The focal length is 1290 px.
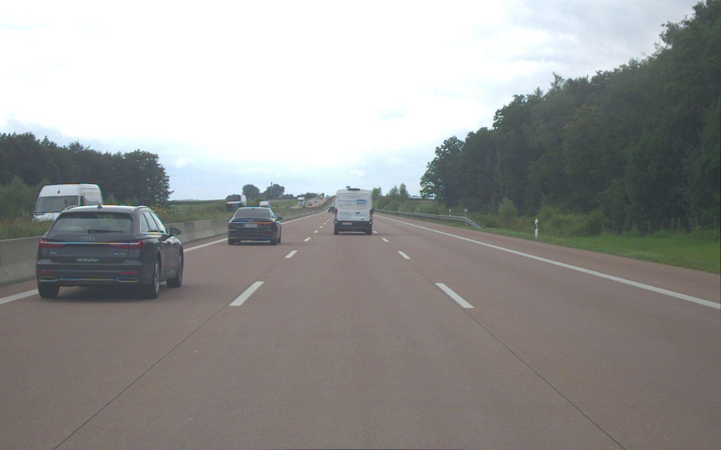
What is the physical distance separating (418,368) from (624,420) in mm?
3191

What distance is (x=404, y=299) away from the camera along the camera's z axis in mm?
21043

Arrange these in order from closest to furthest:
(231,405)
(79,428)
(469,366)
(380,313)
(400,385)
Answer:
1. (79,428)
2. (231,405)
3. (400,385)
4. (469,366)
5. (380,313)

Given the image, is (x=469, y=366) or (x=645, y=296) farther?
(x=645, y=296)

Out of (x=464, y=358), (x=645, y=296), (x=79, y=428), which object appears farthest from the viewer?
(x=645, y=296)

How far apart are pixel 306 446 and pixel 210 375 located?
3.39 metres

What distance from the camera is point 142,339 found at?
14.5 meters

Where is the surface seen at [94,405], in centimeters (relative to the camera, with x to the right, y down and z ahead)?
(-200, 140, 976)

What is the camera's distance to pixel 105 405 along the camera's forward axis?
9.86 metres

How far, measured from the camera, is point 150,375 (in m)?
11.4

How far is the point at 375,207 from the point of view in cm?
6529

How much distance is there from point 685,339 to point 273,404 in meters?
6.81

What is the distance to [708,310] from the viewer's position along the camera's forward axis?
761 inches

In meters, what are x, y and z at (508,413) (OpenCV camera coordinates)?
(1.12, 1.43, 9.59)

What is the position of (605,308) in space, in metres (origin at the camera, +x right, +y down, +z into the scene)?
(3.74, 1.32, 19.40)

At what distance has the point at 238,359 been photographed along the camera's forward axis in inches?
499

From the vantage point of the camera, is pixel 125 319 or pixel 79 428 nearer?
pixel 79 428

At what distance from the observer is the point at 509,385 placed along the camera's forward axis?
11123mm

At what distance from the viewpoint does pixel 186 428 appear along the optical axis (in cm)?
872

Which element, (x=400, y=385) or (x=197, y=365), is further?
(x=197, y=365)

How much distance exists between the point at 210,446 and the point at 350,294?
13.8 metres

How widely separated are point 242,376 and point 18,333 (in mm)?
4655

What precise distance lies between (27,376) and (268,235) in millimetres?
34908
